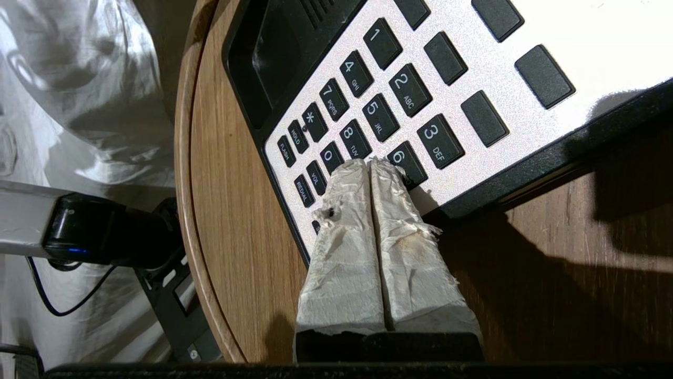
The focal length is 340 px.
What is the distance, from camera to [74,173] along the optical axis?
0.57 meters

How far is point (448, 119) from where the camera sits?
10.5 cm

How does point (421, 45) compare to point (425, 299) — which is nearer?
point (425, 299)

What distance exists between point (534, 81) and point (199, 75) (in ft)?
0.87

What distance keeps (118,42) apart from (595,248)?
1.593 feet

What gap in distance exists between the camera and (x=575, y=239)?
0.12 metres

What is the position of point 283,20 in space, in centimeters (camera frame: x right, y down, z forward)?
(-2.7, -8.7, 16.9)

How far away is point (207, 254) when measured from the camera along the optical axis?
0.29m

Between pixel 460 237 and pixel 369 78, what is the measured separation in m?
0.08

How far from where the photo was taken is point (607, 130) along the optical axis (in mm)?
78

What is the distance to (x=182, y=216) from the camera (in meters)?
0.31

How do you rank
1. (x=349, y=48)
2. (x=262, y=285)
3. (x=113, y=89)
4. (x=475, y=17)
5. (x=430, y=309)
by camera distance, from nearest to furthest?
(x=430, y=309) → (x=475, y=17) → (x=349, y=48) → (x=262, y=285) → (x=113, y=89)

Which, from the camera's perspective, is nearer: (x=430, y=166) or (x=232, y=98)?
(x=430, y=166)

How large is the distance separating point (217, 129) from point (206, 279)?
0.426 ft

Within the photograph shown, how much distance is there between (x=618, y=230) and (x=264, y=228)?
7.72 inches

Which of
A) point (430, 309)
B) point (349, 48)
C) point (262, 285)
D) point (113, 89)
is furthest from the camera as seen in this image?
point (113, 89)

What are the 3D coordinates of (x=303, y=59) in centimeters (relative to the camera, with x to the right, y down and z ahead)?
(-1.5, -5.8, 14.6)

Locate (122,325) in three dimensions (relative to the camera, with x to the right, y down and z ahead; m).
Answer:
(-0.535, 0.329, 0.837)

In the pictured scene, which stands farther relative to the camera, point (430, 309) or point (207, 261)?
point (207, 261)

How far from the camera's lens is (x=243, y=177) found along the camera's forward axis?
25.3 cm

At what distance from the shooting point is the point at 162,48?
0.42 meters

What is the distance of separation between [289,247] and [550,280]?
0.488 feet

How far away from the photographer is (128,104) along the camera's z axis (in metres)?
0.45
